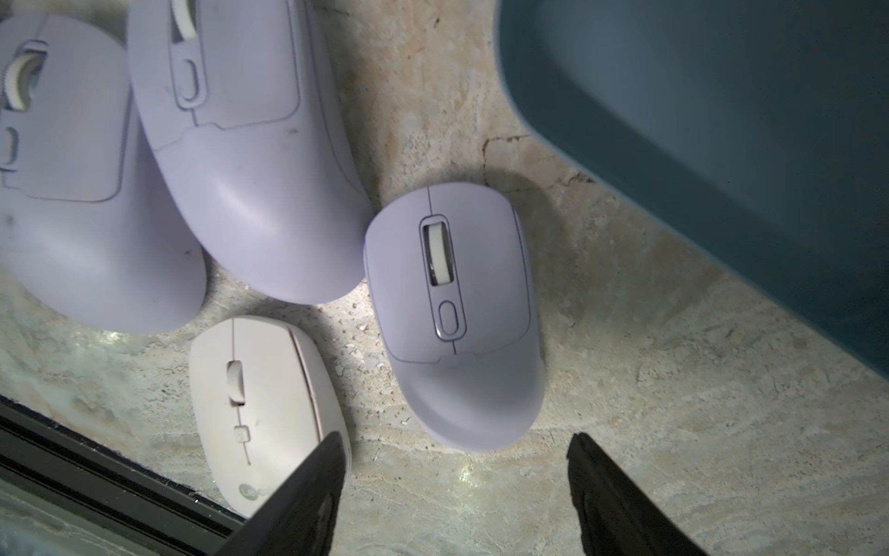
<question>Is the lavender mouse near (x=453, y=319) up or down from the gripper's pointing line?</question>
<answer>Up.</answer>
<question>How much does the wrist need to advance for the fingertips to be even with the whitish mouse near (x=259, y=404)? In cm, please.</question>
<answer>2.9 centimetres.</answer>
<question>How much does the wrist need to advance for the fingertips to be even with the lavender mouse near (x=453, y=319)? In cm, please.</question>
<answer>2.5 centimetres.</answer>
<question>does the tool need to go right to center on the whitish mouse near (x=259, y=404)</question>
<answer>No.</answer>
